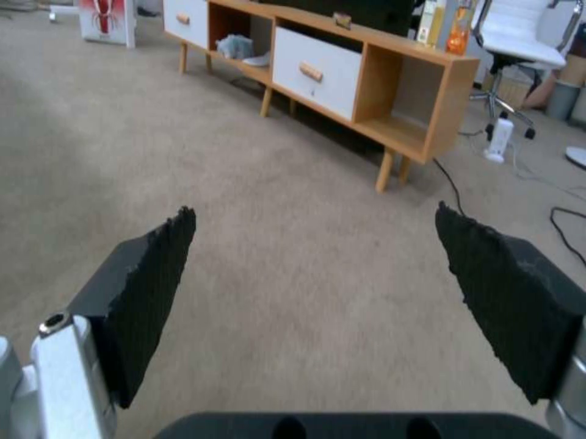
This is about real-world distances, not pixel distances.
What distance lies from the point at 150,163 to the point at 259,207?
16.39 inches

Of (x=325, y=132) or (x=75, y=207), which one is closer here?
(x=75, y=207)

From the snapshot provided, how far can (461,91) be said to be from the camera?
978 millimetres

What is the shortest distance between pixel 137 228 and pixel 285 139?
2.433ft

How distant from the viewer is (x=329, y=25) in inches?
43.49

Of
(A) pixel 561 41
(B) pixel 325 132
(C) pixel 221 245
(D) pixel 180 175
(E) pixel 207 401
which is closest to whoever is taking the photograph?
(E) pixel 207 401

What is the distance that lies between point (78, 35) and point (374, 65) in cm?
230.9

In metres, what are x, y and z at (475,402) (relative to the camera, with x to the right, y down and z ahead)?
(0.345, 0.262, 0.564)

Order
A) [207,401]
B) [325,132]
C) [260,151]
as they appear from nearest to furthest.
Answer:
1. [207,401]
2. [260,151]
3. [325,132]

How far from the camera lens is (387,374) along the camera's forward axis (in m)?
0.577

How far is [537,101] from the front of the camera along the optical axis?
2740mm

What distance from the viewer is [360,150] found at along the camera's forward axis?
1.372 meters

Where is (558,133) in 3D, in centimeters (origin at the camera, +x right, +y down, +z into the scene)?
(195.1, -47.7, 219.8)

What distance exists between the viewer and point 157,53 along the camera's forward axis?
2.160m

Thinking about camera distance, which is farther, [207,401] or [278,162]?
[278,162]

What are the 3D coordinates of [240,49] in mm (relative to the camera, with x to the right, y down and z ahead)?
(-283, -669, 1551)

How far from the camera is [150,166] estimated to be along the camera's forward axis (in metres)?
1.009

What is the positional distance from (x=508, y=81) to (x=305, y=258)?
274.4cm

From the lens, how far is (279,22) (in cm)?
129.0

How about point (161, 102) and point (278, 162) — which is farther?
point (161, 102)

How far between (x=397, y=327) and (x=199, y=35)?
1.551m

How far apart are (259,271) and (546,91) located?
3.215 m

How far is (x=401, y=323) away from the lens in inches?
26.57
